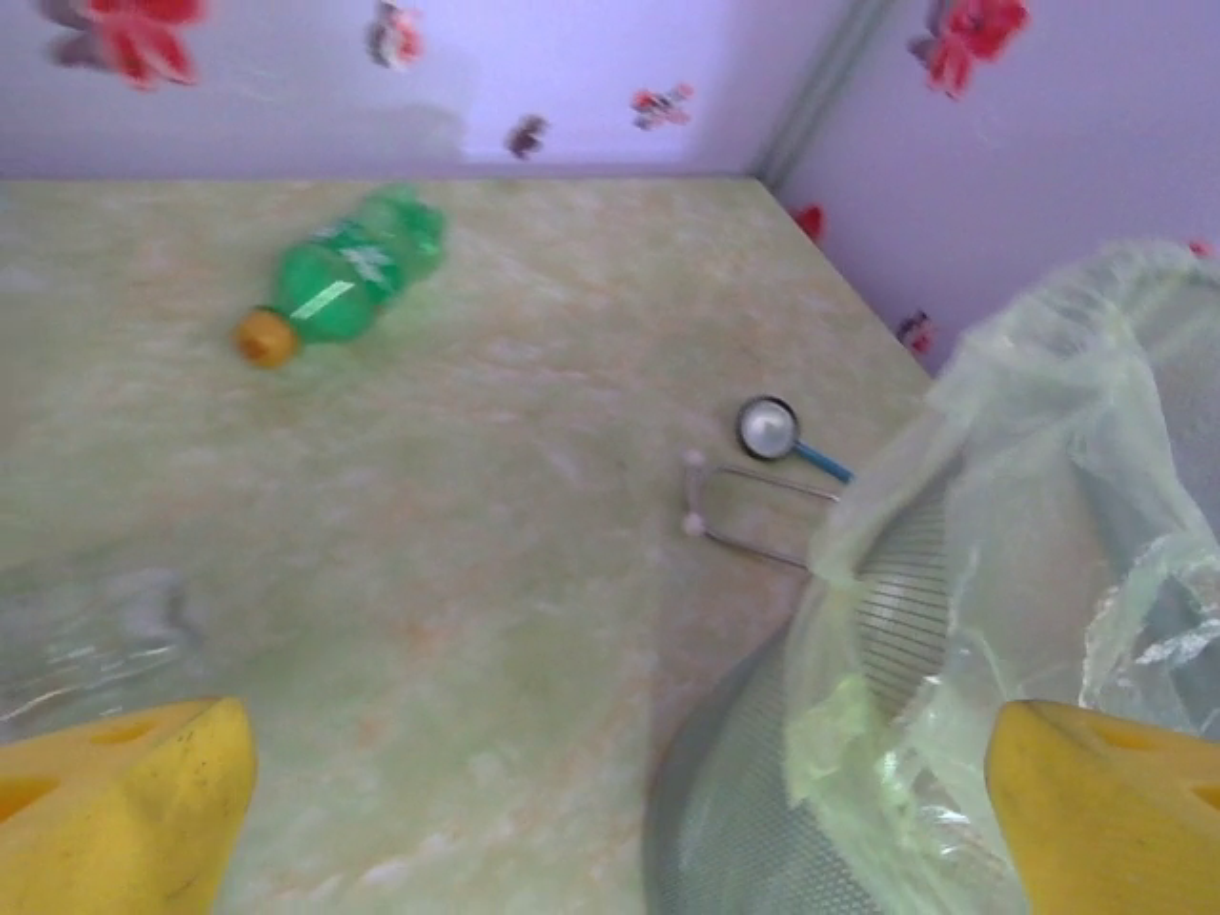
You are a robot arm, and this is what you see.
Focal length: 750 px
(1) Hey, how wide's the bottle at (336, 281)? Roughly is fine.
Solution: 55 mm
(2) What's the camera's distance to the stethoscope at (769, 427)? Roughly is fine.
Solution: 526 mm
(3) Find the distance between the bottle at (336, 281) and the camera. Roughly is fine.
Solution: 414 mm
